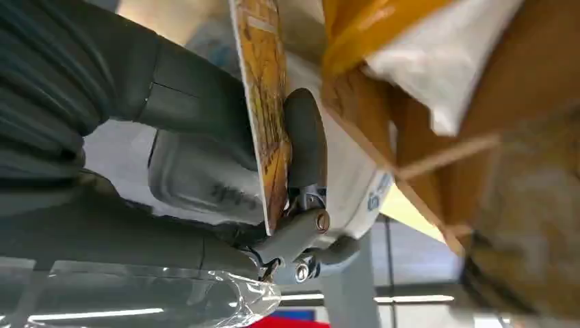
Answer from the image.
Tell me the distance between the camera and the surface at 137,130. A rough figure will do.
=> 5 ft
